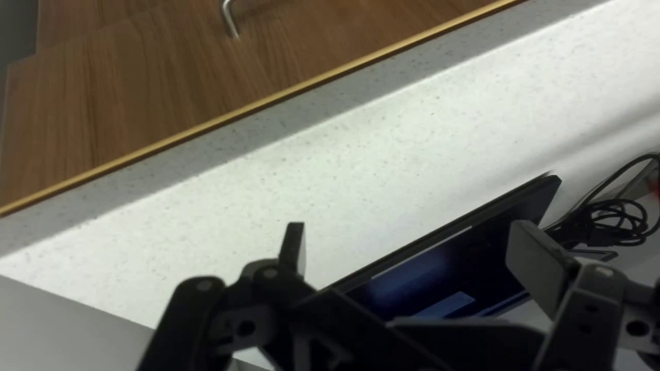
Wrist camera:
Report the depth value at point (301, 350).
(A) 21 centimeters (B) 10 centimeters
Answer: B
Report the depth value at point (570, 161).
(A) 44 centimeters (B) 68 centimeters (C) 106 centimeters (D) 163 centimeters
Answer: A
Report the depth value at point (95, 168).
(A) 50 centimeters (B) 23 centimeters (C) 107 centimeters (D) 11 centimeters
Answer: B
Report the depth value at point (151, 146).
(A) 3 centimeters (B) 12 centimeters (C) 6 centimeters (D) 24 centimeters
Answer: D
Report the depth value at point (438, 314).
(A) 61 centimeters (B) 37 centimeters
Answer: A
